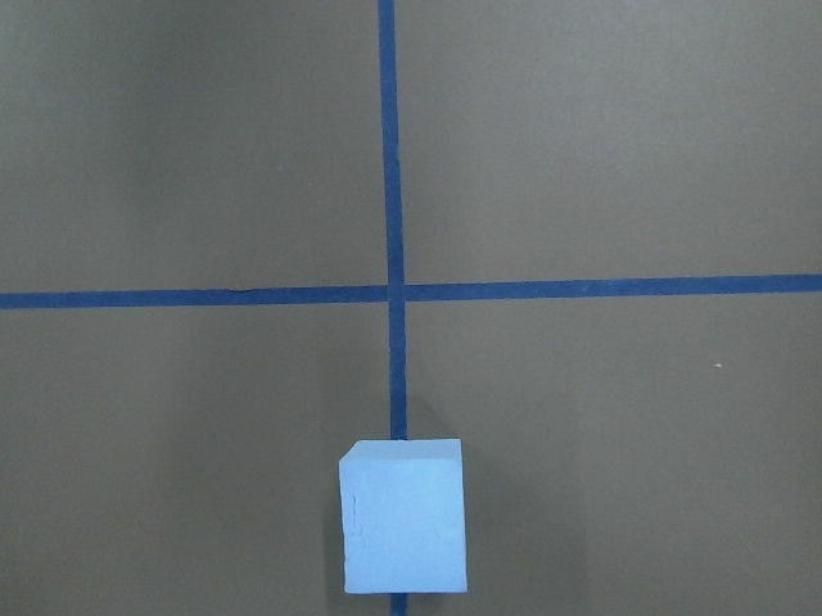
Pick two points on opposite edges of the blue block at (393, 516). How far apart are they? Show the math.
Physical span ~ 4.9 cm
Edge pixels: (343, 519), (463, 514)
Apparent span = sqrt((463 - 343)**2 + (519 - 514)**2) = 120 px
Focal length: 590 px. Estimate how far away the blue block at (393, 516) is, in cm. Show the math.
Depth = focal length * physical span / apparent span = 590 * 4.9 / 120 = 24.1 cm
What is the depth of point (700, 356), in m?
0.296
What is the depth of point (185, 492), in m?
0.311
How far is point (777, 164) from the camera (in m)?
0.299
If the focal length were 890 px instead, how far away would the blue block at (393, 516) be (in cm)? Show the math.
Depth = focal length * physical span / apparent span = 890 * 4.9 / 120 = 36.3 cm
